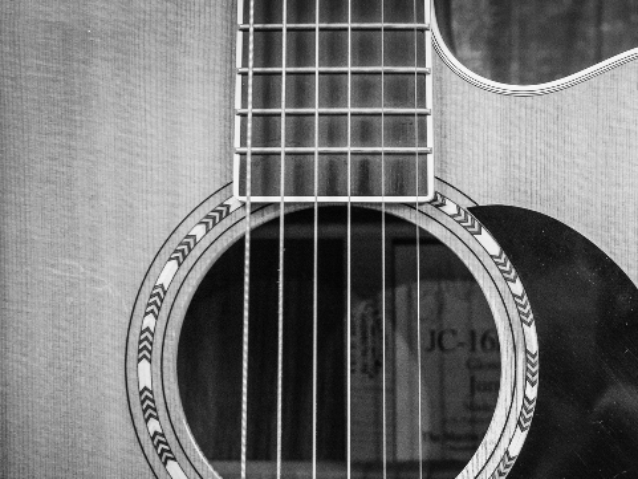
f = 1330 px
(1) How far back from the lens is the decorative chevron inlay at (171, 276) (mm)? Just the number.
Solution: 402
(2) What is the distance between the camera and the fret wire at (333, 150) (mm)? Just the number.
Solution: 400
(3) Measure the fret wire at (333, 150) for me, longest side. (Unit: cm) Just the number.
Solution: 5.8
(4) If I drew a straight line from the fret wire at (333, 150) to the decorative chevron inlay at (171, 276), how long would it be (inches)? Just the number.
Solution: 2.4
